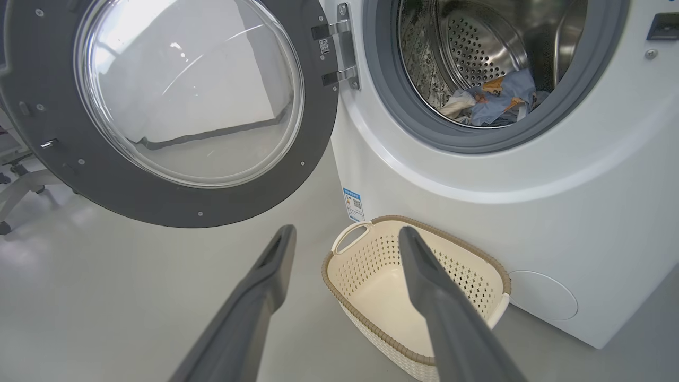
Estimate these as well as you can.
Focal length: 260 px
* **the point at (x=402, y=178) depth (from camera):** 19.5 inches
* **sensor-to-point at (x=474, y=40) distance:** 22.8 inches
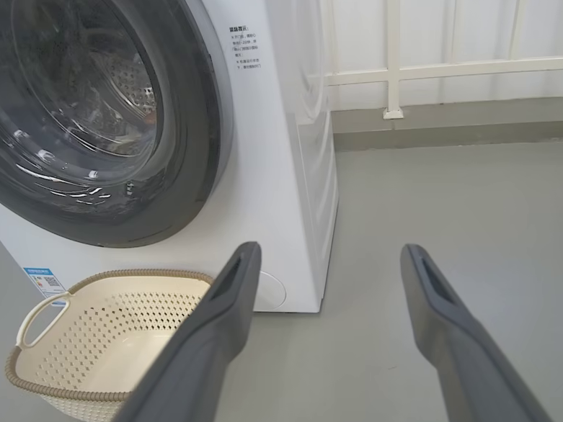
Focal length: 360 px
* **the point at (x=359, y=173) depth (from camera):** 43.1 inches
* **sensor-to-point at (x=106, y=327) distance:** 26.7 inches
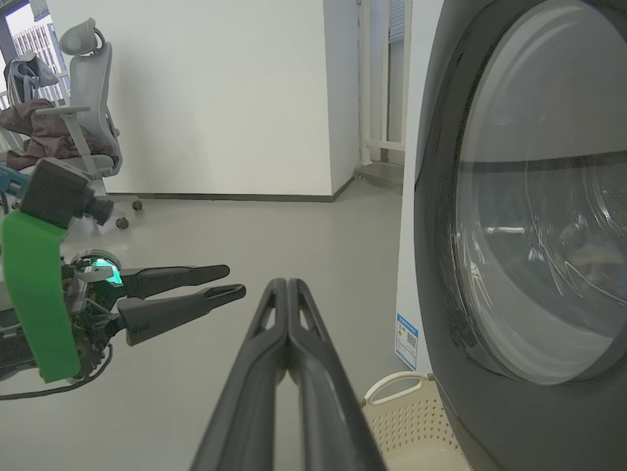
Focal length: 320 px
* **the point at (x=235, y=311) depth (from camera):** 34.1 inches
* **sensor-to-point at (x=441, y=200) distance:** 17.7 inches
